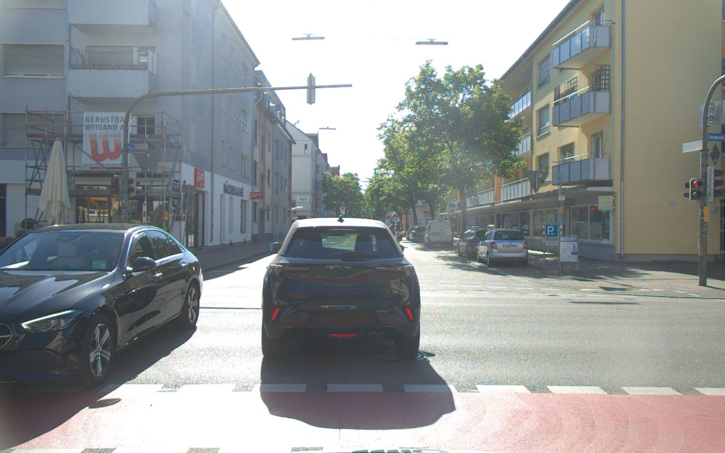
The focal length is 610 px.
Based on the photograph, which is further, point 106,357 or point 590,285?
point 590,285

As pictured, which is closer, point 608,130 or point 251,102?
point 608,130

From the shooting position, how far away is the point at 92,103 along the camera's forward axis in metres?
25.8

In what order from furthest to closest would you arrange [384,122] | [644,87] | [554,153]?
[384,122] → [554,153] → [644,87]

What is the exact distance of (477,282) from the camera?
16987mm

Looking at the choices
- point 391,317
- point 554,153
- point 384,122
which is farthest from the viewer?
point 384,122

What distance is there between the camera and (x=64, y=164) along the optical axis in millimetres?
21577

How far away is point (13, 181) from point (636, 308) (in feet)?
82.1

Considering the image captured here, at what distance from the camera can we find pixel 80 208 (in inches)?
1039

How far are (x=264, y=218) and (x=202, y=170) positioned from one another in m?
19.4

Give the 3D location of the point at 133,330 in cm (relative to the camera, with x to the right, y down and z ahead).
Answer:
(-252, 110, 654)

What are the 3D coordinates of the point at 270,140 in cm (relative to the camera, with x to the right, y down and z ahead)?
(-836, -665, 5180)

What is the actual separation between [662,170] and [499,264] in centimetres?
806

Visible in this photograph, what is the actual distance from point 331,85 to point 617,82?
14.0 metres

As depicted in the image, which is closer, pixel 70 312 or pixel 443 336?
pixel 70 312

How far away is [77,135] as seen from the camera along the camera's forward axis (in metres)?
25.9

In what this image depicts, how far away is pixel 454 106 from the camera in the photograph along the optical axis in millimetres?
32014

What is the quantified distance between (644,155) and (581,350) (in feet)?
70.6

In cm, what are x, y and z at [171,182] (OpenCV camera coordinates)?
(-837, -162, 2586)

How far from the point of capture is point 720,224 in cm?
2621

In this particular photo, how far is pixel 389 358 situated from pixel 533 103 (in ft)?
115

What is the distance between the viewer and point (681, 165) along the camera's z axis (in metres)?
26.2

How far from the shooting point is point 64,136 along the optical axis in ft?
85.5
